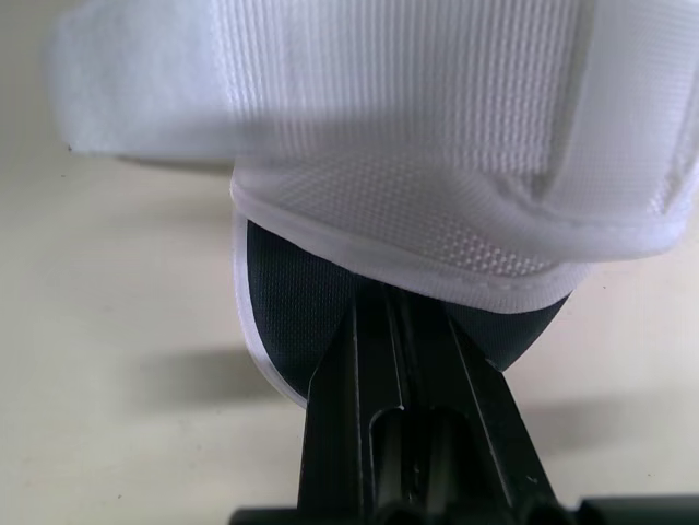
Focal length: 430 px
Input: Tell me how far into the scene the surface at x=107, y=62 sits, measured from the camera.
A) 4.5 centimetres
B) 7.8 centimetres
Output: B) 7.8 centimetres
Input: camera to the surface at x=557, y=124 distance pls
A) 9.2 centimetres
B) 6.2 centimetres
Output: B) 6.2 centimetres
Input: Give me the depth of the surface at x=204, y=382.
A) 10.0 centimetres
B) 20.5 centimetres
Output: A) 10.0 centimetres
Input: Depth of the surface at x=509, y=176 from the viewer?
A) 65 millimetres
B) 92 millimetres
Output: A) 65 millimetres
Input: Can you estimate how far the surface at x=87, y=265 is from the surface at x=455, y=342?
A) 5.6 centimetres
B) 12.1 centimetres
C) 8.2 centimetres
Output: C) 8.2 centimetres
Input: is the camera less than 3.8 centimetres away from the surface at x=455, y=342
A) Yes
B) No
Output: B) No
